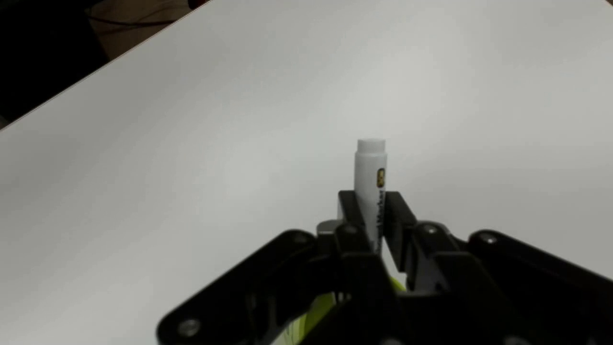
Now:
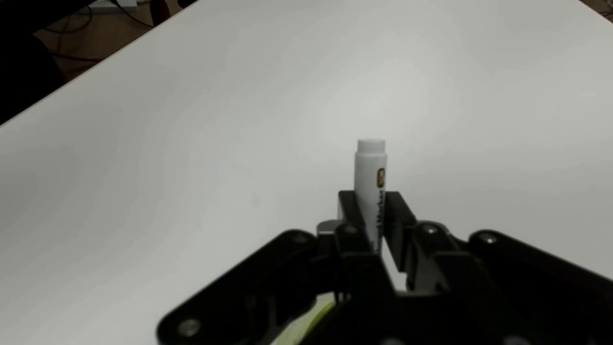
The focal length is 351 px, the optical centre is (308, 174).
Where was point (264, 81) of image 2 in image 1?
[283, 74]
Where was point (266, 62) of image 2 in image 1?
[287, 55]
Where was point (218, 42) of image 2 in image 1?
[243, 34]
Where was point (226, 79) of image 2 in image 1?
[249, 71]
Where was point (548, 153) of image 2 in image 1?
[551, 158]
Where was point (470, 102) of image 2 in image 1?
[480, 104]
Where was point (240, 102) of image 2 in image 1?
[261, 93]
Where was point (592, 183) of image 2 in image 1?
[591, 189]
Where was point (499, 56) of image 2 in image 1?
[514, 58]
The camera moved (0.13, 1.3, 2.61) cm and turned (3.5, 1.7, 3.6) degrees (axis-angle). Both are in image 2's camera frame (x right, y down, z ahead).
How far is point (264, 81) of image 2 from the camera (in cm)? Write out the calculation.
In image 1: (283, 74)
Lens distortion: small
With the camera's turn undone = (283, 74) rotated by (-3.5, -1.7, -3.6) degrees = (267, 99)
Shift in y = 99 − 81 = 18 px
Pixels from centre = 99 − 174 = -75 px
Depth = (focal length × move down − pixels from centre × move ahead) / shift = (351 × 1.3 − (-75) × 2.61) / 18 = (456.3 − (-195.75)) / 18 = 652.05 / 18 = 36.2 cm
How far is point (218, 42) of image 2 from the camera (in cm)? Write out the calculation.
In image 1: (243, 34)
Lens distortion: small
With the camera's turn undone = (243, 34) rotated by (-3.5, -1.7, -3.6) degrees = (226, 62)
Shift in y = 62 − 42 = 20 px
Pixels from centre = 62 − 174 = -112 px
Depth = (focal length × move down − pixels from centre × move ahead) / shift = (351 × 1.3 − (-112) × 2.61) / 20 = (456.3 − (-292.32)) / 20 = 748.62 / 20 = 37.4 cm
